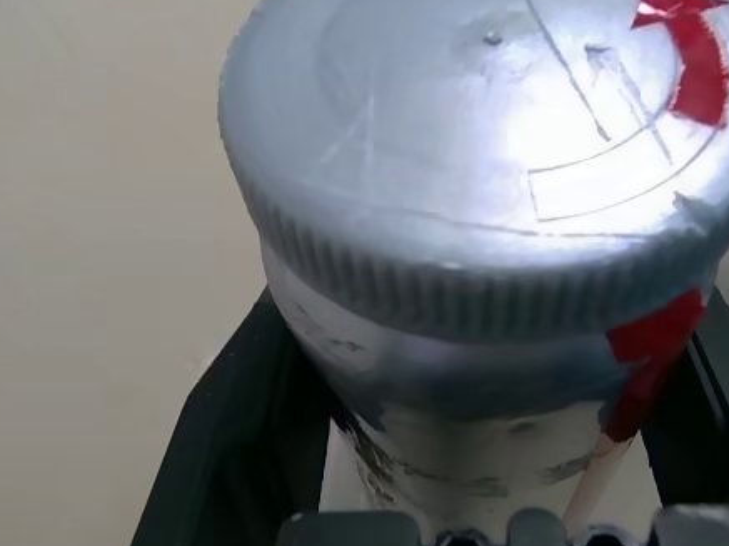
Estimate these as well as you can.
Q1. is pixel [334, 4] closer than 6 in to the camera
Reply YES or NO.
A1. YES

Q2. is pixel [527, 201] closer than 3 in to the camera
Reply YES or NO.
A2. YES

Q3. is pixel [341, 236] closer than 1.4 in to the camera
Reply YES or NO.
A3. NO

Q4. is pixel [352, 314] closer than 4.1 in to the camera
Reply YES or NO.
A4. YES

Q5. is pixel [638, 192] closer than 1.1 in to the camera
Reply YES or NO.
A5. NO

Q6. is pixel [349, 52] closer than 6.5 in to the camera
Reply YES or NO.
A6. YES

